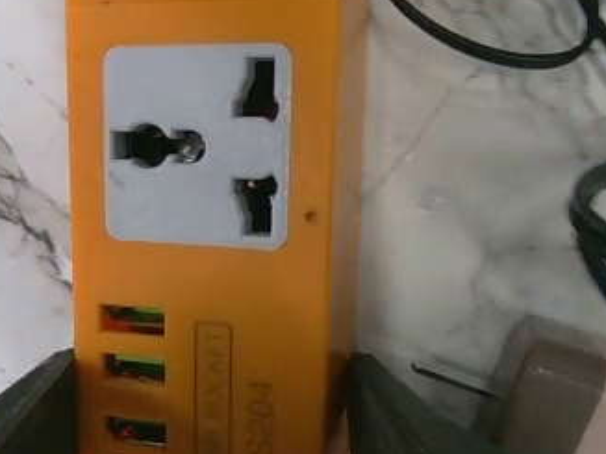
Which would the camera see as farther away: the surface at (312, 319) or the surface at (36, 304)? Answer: the surface at (36, 304)
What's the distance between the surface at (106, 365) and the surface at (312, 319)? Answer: 1.6 in
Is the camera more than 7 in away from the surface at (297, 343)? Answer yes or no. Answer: no
